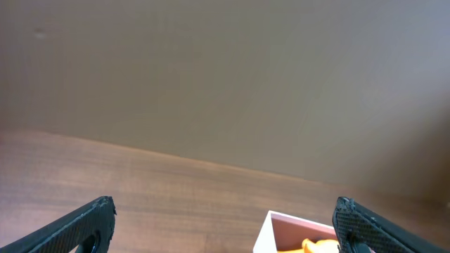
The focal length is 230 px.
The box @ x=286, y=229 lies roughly 34.6 cm from the fingertips.
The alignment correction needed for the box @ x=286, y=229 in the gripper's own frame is 10.5 cm to the right and 25.9 cm down.
